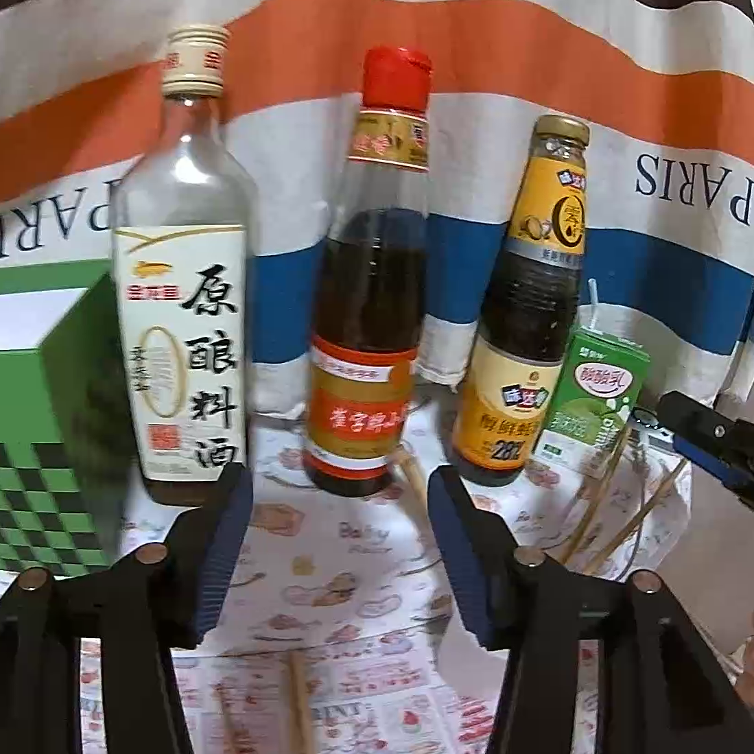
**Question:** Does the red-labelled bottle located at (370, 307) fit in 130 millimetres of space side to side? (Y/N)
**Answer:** Y

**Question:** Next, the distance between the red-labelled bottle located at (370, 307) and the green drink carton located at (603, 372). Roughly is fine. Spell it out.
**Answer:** One hundred ninety-two millimetres

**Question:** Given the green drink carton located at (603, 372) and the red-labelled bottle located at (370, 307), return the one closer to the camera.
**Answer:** The red-labelled bottle

